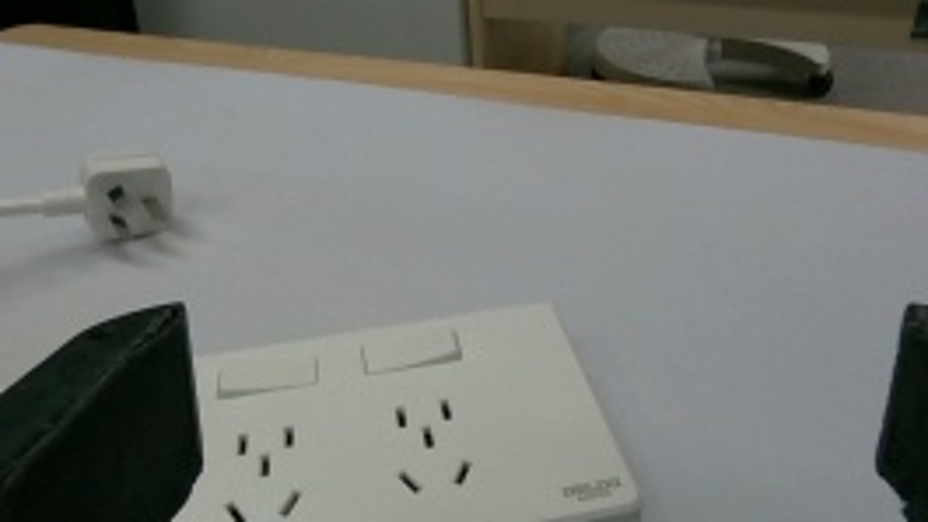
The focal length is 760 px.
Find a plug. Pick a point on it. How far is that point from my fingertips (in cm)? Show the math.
Where the fingertips would meet: pixel (527, 341), depth ~ 11.2 cm
Plug: pixel (127, 180), depth ~ 32.8 cm
Ahead = object depth - fingertip depth = 32.8 - 11.2 = 21.6 cm
Right of the fingertips ~ -15.6 cm
Down from the fingertips ~ -5.4 cm
Distance = sqrt(ahead**2 + right**2 + down**2) = sqrt(21.6**2 + (-15.6)**2 + (-5.4)**2) = 27.2 cm
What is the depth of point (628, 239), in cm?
32.1
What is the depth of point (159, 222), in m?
0.34
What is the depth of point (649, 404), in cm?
24.3
